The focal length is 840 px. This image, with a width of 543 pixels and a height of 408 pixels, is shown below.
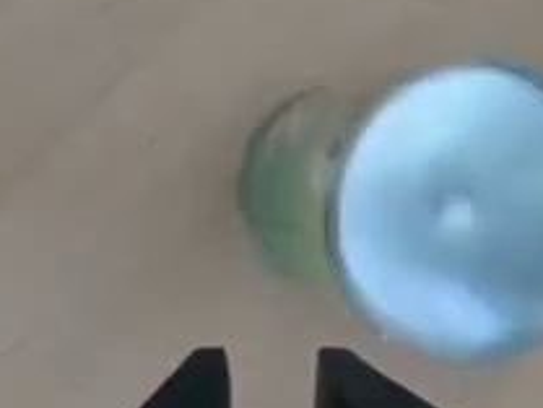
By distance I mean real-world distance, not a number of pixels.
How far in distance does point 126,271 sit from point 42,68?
7.0 cm

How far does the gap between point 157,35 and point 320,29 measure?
5.4cm

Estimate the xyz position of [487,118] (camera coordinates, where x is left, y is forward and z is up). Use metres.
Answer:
(-0.047, 0.193, 0.019)

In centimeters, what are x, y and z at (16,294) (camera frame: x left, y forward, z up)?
(8.3, 26.3, -2.9)

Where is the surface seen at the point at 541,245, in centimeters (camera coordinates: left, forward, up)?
(-6.0, 19.6, -1.0)

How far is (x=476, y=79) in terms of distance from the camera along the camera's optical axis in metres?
0.193

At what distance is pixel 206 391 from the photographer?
9.1cm

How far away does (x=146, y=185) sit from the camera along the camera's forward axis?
0.893ft

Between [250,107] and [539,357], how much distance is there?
138 millimetres

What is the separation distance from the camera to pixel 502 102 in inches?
7.63

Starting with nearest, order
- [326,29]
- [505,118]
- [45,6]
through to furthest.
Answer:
[505,118] → [45,6] → [326,29]

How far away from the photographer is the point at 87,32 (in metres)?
0.265

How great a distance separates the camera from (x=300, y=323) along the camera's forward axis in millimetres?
288

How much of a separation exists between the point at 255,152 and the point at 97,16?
0.067m

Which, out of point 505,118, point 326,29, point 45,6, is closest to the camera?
point 505,118

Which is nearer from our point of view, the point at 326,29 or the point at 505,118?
the point at 505,118

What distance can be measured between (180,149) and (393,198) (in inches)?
4.04

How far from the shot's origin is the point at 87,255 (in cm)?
26.8

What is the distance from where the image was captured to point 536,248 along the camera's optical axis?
19.6 centimetres

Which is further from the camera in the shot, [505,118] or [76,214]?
[76,214]

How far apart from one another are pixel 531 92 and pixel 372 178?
0.132 feet

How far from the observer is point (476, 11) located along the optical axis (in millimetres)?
297
